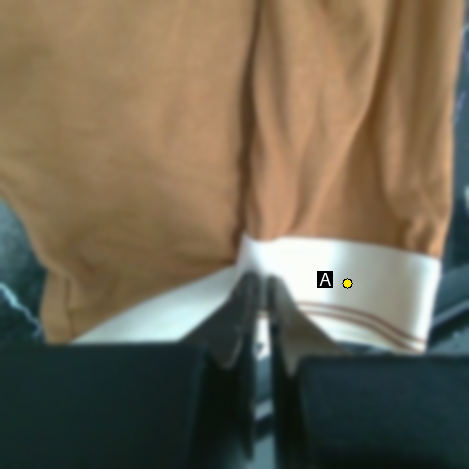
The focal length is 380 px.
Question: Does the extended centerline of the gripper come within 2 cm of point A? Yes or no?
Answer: No.

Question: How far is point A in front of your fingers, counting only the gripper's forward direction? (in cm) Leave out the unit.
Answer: 1.0

